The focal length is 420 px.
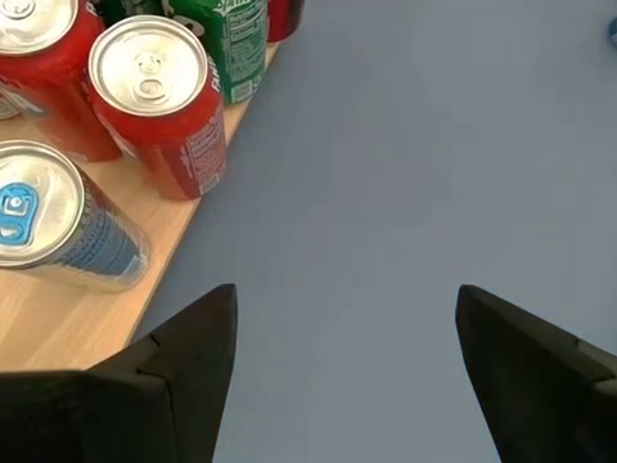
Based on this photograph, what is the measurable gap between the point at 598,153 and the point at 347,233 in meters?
0.30

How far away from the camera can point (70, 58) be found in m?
0.20

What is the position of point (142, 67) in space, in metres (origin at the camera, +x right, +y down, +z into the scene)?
(-0.079, -0.078, 0.197)

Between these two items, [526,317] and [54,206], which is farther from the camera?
[54,206]

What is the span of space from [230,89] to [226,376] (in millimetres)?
250

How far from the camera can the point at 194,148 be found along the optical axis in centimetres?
23.0

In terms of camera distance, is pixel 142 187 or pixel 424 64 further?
pixel 424 64

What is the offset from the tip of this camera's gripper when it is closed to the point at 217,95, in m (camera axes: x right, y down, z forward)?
(-0.059, -0.088, 0.105)

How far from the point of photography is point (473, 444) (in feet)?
1.14

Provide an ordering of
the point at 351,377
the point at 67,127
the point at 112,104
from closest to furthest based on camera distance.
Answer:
the point at 112,104 → the point at 67,127 → the point at 351,377

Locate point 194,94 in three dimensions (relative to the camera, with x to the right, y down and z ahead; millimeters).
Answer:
(-54, -65, 198)

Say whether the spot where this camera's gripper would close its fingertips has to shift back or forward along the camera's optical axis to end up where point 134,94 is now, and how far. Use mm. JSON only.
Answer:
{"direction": "forward", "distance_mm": 85}

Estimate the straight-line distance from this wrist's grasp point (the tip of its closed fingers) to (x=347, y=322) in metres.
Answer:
0.25

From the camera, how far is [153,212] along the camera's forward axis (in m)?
0.30

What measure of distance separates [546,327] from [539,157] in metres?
0.41

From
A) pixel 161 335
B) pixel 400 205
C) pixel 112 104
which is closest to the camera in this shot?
pixel 161 335

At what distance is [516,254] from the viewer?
0.40 m

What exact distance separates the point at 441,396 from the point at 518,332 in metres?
0.31

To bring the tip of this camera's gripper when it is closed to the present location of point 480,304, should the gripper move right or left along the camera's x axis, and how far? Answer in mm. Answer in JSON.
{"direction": "right", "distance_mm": 26}

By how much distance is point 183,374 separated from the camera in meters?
0.07

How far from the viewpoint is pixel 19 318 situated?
27.2 centimetres

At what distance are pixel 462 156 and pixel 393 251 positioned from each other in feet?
0.41

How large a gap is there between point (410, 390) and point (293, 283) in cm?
13.4

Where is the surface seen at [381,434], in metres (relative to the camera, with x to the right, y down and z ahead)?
(0.060, 0.166, 0.339)

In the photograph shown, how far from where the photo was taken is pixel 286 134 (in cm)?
38.3

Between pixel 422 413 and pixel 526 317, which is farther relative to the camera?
pixel 422 413

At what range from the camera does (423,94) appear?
418 millimetres
